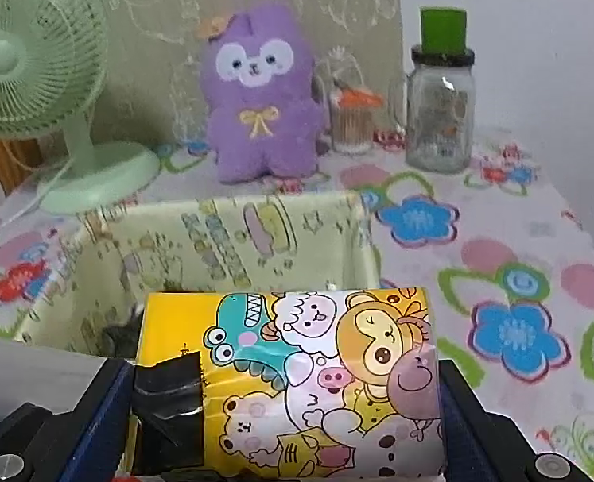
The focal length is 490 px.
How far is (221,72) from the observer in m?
0.55

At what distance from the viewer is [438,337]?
0.34 meters

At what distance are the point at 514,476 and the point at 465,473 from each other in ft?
0.05

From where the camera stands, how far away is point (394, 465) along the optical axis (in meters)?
0.09

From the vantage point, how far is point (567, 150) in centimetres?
67.0

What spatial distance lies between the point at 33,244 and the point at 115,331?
253mm

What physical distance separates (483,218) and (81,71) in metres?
0.43

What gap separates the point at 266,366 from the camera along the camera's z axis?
0.11 m

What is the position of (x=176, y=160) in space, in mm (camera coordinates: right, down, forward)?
(-163, -110, 643)

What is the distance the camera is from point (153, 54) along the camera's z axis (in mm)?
619

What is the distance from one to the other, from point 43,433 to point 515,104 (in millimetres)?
705

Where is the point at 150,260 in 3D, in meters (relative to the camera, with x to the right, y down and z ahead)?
(-0.109, 0.015, 0.355)

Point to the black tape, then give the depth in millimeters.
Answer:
(168, 389), 109 millimeters

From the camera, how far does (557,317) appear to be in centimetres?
34.8

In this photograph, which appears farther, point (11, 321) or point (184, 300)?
point (11, 321)

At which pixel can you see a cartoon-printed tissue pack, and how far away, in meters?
(314, 381), 0.108 meters

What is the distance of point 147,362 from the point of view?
11.3 cm

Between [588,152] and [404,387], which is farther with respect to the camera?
[588,152]

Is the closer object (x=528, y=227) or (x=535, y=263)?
(x=535, y=263)
